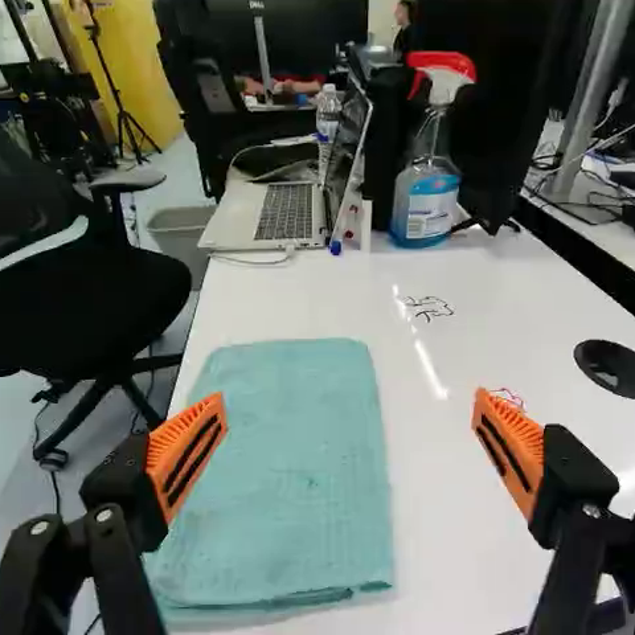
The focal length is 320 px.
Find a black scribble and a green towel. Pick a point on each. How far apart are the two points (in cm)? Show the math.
Black scribble: pixel (427, 307), depth ≈ 44.9 cm
Green towel: pixel (278, 463), depth ≈ 26.8 cm
Difference in the image plane ≈ 22.5 cm
Depth difference = 44.9 − 26.8 = 18.1 cm
Total distance = √(difference in the image plane² + depth difference²) = √(22.5² + 18.1²) = 28.9 cm
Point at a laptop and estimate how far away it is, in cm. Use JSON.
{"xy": [278, 212], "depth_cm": 64.5}
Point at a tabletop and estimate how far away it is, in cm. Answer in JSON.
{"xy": [483, 543], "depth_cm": 23.6}
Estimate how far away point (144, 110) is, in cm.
304.5
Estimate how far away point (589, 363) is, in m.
0.373
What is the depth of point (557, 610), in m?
0.078
